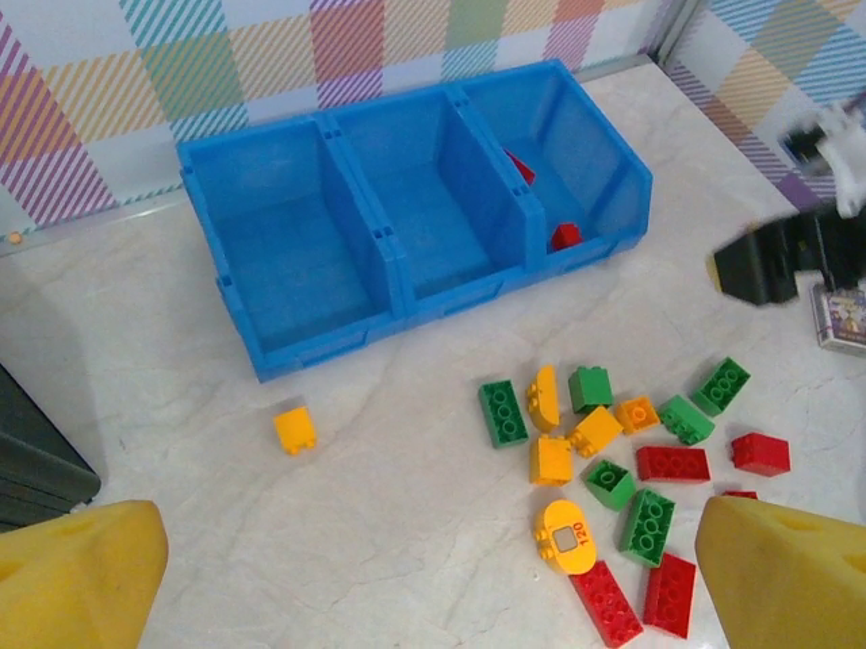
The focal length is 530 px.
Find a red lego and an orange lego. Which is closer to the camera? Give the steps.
Red lego: at (614, 618), depth ≈ 45.6 cm
Orange lego: at (597, 431), depth ≈ 52.0 cm
Compare the depths: 45.6 < 52.0
Closer to the camera: red lego
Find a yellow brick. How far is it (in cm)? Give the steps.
Position in the image: (551, 463)
Edge pixels: (552, 438), (552, 484)
Size in the image = 484 - 438 = 46 px
True size ≈ 4.3 cm
Depth = focal length × true size / size in the image = 530 × 4.3 / 46 = 49.5 cm
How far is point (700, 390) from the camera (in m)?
0.563
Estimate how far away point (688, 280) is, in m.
0.657
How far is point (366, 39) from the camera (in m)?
0.617
